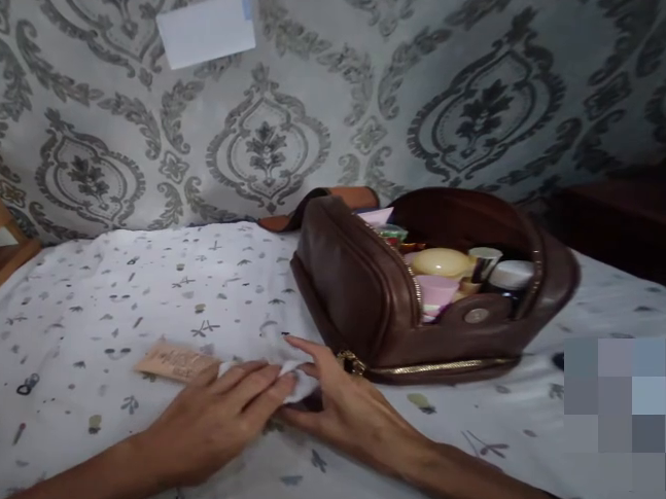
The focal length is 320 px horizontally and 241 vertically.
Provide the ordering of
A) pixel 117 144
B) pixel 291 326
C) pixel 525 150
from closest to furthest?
pixel 291 326 < pixel 117 144 < pixel 525 150

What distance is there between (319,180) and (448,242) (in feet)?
1.045

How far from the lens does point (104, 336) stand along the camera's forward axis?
1.184 feet

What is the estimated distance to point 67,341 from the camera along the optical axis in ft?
1.117

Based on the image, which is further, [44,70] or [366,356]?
[44,70]

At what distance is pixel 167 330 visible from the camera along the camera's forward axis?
384 mm

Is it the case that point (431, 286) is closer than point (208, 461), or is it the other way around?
point (208, 461)

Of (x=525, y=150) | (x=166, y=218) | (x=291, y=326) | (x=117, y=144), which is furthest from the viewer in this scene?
(x=525, y=150)

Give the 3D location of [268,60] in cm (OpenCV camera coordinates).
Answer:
(-10.2, -36.8, 54.6)

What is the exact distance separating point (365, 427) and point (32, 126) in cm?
73.9

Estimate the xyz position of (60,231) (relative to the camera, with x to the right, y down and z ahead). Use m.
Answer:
(-0.599, -0.074, 0.599)

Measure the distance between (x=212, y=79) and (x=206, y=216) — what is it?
0.297 metres

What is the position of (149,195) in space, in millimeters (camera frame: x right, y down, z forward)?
(-356, -156, 608)

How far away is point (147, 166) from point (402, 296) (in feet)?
1.787

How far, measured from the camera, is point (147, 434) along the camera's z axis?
20.4 centimetres

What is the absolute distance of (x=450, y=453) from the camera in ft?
0.850

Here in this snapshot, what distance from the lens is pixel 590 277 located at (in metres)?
0.573

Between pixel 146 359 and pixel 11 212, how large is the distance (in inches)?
22.72

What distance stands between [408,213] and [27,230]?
2.470 feet

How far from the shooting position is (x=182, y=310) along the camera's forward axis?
425 millimetres

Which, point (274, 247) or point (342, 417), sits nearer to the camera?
point (342, 417)

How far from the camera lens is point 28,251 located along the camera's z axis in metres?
0.535

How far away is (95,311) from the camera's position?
40.8 cm
